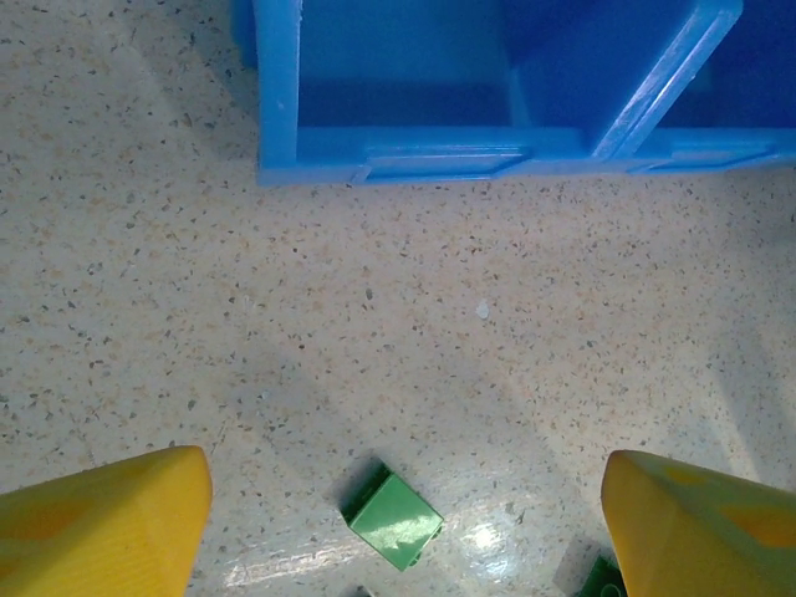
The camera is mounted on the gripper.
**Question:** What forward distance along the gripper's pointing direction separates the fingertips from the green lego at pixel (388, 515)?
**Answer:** 88 mm

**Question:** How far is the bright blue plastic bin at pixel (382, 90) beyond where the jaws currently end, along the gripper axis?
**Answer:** 191 mm

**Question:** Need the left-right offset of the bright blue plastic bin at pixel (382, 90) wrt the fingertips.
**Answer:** 12 mm left

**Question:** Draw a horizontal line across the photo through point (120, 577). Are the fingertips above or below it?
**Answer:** Above

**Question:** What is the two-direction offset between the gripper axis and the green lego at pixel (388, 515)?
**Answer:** 7 mm left, 122 mm down

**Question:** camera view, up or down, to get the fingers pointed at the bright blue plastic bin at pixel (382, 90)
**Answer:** Up

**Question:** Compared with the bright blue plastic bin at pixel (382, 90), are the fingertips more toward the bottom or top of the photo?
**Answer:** Bottom

